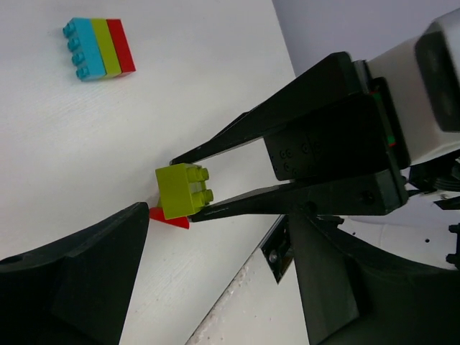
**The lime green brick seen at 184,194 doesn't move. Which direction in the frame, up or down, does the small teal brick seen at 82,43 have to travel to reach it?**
down

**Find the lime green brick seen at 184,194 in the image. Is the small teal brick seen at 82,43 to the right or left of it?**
left

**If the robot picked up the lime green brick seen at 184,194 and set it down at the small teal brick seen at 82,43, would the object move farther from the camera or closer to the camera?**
farther

